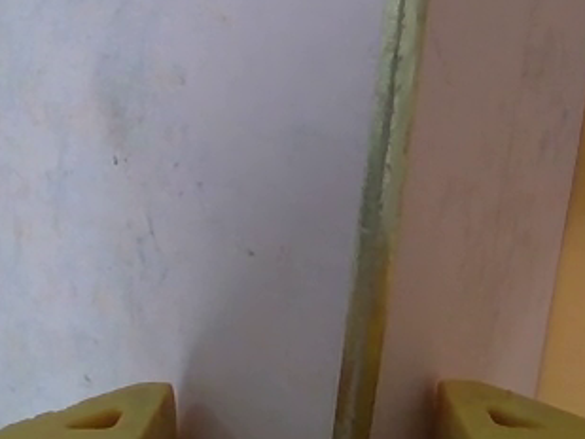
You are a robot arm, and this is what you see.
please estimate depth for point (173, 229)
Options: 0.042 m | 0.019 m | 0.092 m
0.092 m
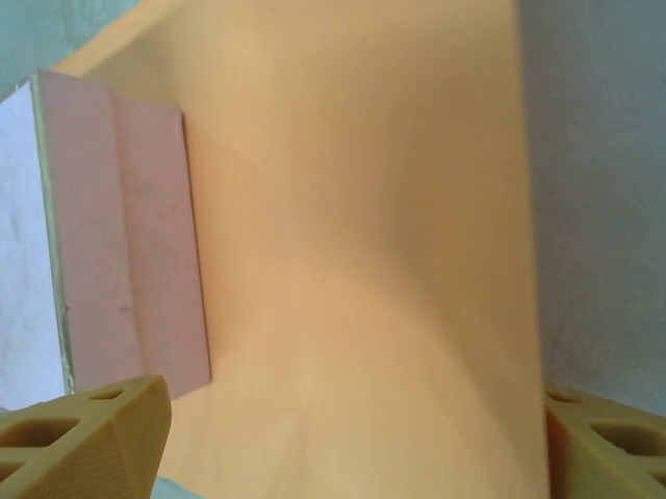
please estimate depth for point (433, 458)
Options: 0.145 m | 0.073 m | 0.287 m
0.145 m
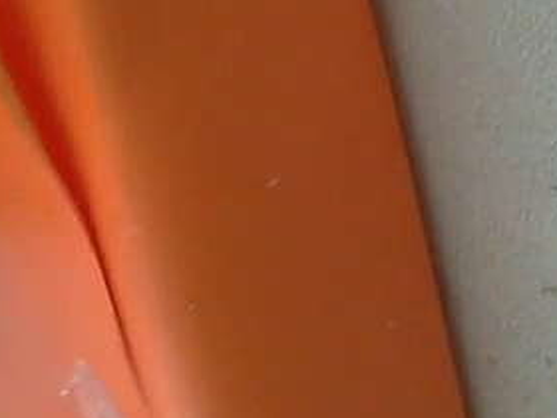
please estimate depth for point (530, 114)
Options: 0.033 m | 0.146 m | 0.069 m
0.146 m
